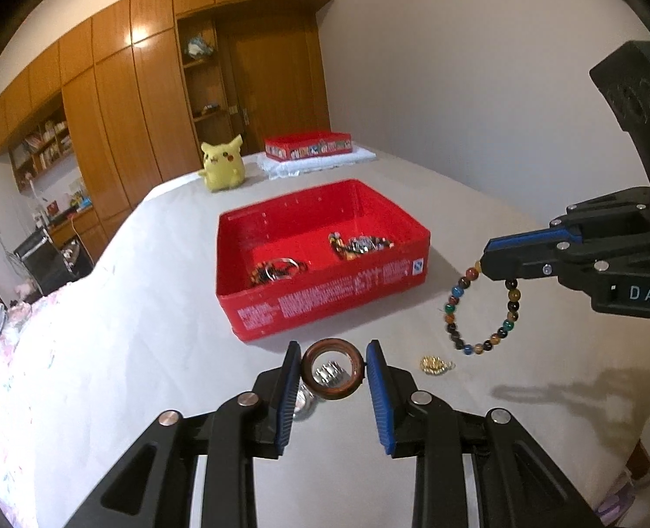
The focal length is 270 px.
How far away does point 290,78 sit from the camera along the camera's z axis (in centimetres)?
226.4

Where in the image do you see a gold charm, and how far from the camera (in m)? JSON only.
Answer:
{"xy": [436, 365], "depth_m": 0.224}

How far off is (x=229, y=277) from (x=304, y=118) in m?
2.744

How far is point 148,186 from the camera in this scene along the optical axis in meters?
1.835

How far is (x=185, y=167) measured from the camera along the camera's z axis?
1.883 m

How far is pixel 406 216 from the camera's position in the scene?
336 millimetres

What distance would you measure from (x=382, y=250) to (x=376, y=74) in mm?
1833

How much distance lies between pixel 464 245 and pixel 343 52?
7.449ft

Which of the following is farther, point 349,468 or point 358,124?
point 358,124

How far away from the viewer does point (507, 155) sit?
880mm

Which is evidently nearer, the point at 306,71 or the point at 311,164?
the point at 311,164

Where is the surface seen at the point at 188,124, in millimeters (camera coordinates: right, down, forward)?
(-1069, -1102, 1711)

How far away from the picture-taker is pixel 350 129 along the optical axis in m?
2.254

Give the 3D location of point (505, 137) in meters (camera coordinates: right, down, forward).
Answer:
(0.744, -0.547, 0.846)

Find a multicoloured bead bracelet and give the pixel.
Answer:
(451, 320)

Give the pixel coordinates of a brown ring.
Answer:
[310, 370]

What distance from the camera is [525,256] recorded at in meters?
0.103

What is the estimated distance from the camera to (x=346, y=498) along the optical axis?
0.142 meters

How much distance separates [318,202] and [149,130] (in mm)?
2028

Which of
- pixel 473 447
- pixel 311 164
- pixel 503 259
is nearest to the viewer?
pixel 473 447
